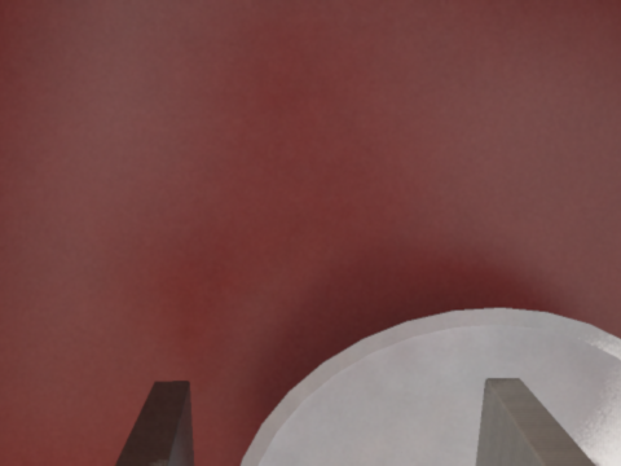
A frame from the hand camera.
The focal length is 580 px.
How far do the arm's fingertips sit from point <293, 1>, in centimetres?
7.4 cm
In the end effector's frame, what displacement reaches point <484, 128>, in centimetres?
right 2.8 cm, then up 4.9 cm, then forward 2.3 cm
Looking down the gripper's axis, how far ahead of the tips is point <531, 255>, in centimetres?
2.3 cm
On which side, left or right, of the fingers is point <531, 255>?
right
